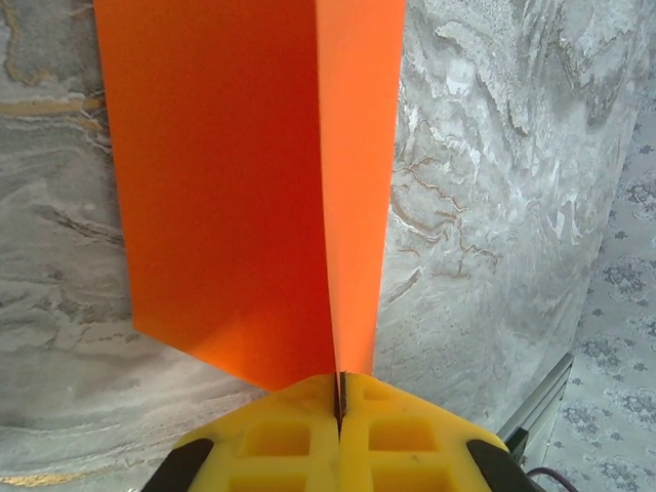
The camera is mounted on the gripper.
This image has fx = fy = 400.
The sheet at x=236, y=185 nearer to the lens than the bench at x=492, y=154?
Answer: yes
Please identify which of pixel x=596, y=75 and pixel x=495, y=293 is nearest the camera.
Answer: pixel x=495, y=293
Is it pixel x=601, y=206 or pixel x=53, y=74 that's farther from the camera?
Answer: pixel x=601, y=206
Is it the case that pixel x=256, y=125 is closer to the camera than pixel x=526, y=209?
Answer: yes
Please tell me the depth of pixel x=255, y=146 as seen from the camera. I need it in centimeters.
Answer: approx. 7.2 cm
